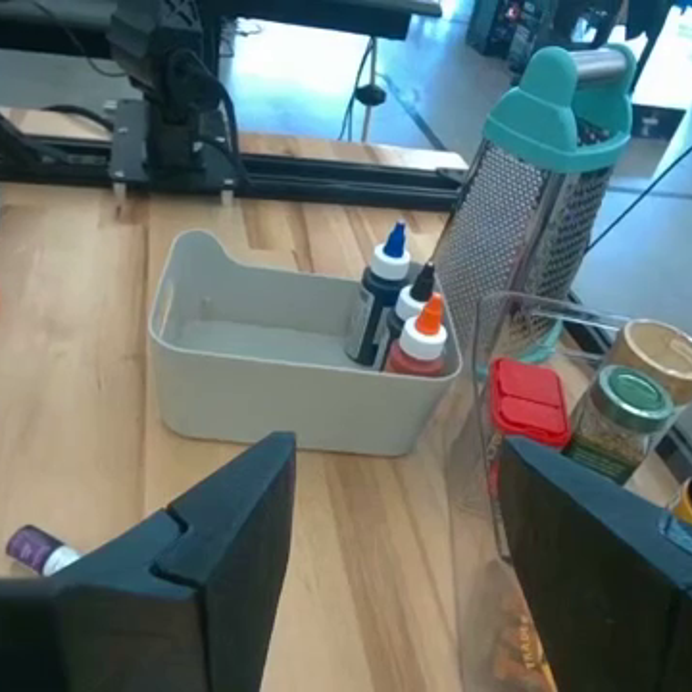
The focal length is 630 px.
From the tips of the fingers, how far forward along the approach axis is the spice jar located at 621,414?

22.3 cm.

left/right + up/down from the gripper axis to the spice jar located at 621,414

Right: 14.3 cm and down: 10.3 cm.

